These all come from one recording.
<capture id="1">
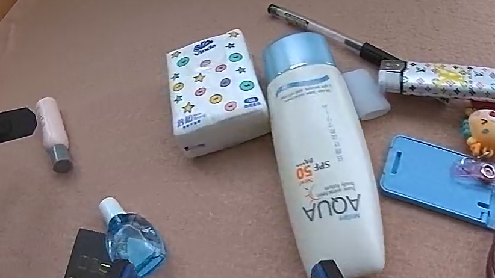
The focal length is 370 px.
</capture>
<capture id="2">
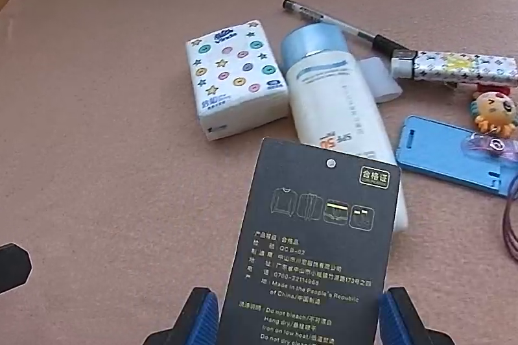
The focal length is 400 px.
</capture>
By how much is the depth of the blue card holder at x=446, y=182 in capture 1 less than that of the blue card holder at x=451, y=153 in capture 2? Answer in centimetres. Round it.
5 centimeters
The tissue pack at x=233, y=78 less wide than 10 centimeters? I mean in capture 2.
yes
